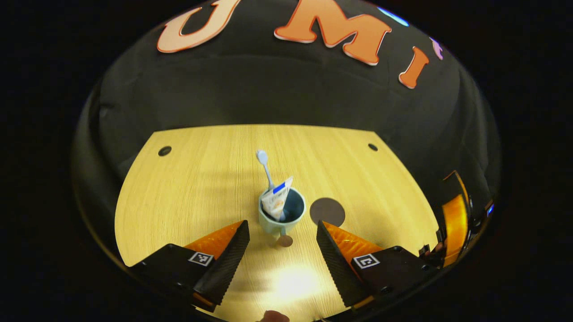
* **distance camera to the dark round coaster at 327,211:** 337 millimetres
* **the spot at pixel 253,260/the spot at pixel 327,137 closer to camera:** the spot at pixel 253,260
* **distance from camera to the spot at pixel 182,146:** 417 millimetres
